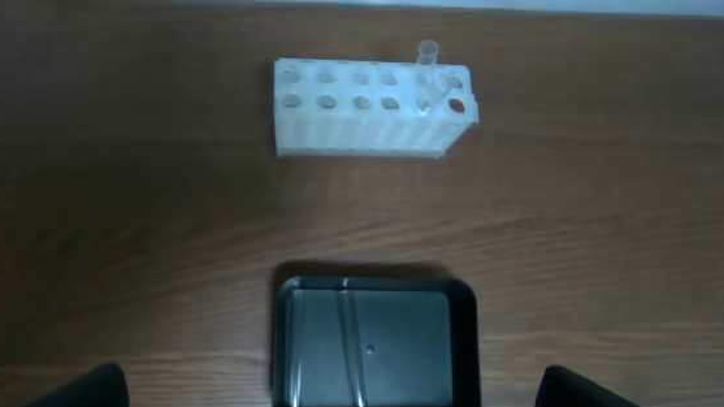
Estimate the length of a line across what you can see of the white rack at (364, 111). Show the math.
Physical size ≈ 18.0 cm
Edge pixels: (273, 99), (475, 99)
Apparent size = 475 − 273 = 202 px
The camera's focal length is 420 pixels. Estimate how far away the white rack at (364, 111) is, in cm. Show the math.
Distance = focal length × physical size / apparent size = 420 × 18.0 / 202 = 37.4 cm
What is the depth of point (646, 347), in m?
0.443
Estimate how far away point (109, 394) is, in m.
0.092
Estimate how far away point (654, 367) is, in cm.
43.9
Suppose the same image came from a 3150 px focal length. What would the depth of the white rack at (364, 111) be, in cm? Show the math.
Distance = focal length × physical size / apparent size = 3150 × 18.0 / 202 = 280.7 cm
